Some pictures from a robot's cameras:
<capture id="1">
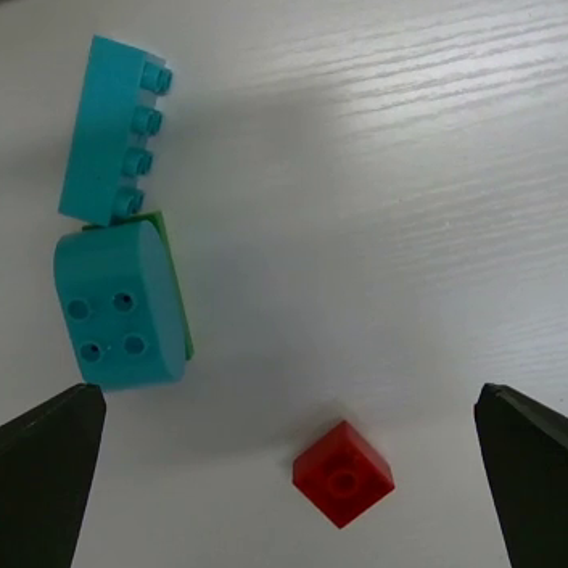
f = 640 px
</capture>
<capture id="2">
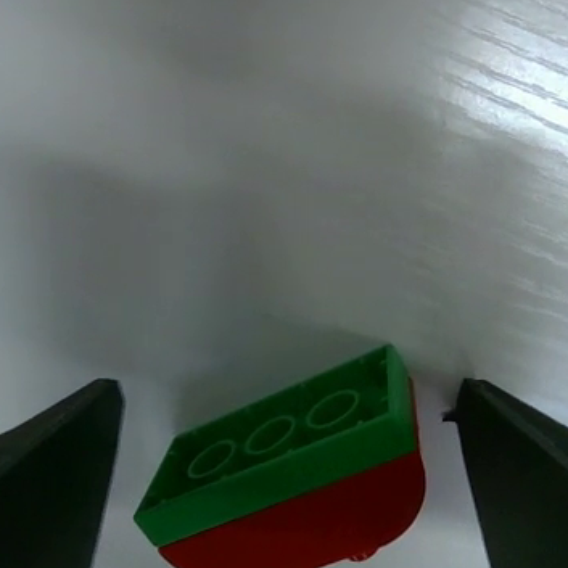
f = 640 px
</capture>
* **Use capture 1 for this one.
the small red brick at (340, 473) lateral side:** Right
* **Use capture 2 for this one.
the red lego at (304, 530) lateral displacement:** Right 4 mm
